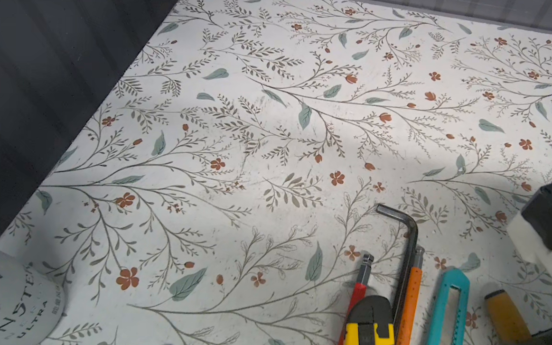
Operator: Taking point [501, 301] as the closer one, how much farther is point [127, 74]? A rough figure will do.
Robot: 21 cm
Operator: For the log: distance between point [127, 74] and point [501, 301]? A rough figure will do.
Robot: 48 cm
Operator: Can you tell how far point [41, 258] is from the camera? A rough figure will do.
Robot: 32 cm
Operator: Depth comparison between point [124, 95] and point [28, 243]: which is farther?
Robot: Point [124, 95]
